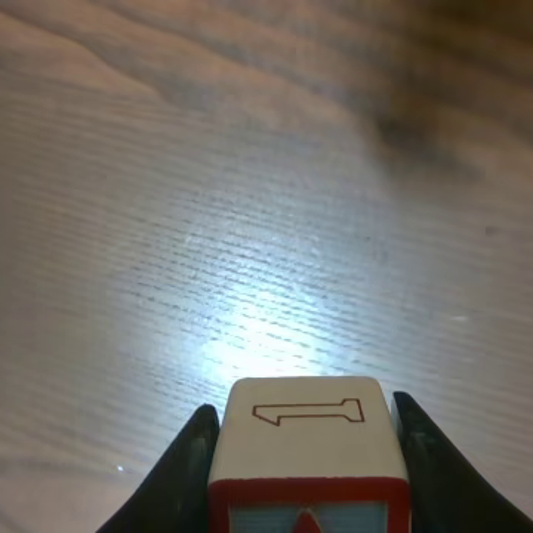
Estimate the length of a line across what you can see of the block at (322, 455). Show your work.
Actual size ≈ 2.9 cm
Endpoints: (215, 455), (401, 455)
Apparent size = 401 - 215 = 186 px
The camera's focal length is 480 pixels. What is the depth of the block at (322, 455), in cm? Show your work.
Depth = focal length * actual size / apparent size = 480 * 2.9 / 186 = 7.5 cm
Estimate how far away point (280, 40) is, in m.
0.16
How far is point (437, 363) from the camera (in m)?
0.19
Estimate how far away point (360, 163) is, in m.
0.17
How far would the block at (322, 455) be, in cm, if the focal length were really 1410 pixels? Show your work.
Depth = focal length * actual size / apparent size = 1410 * 2.9 / 186 = 22.0 cm
